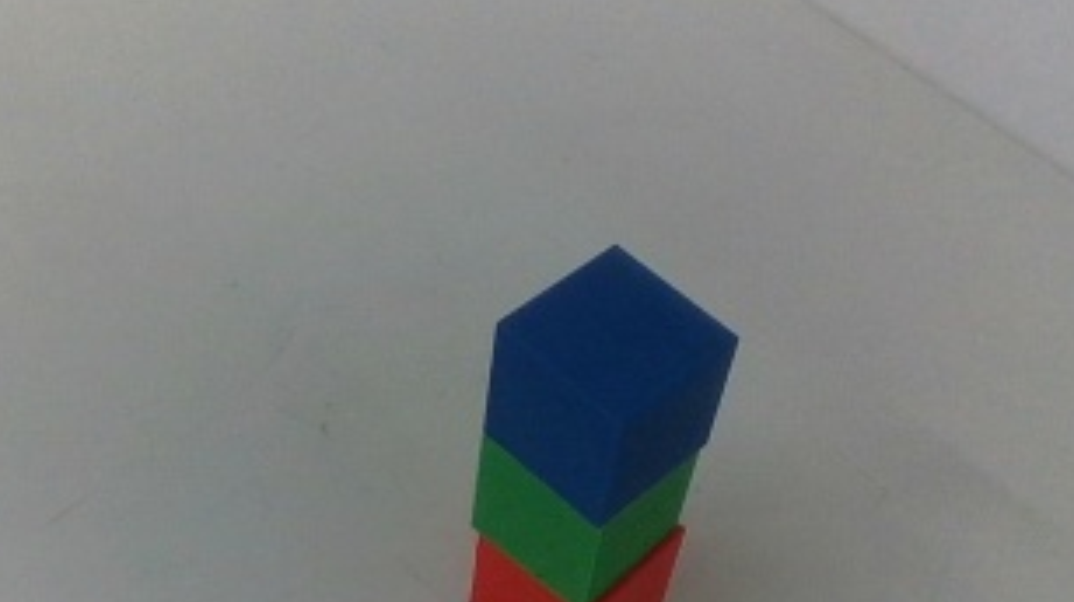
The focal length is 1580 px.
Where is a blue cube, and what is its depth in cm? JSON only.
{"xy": [613, 355], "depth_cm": 42.9}
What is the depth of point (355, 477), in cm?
59.0
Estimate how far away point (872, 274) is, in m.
0.666
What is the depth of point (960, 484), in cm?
60.5
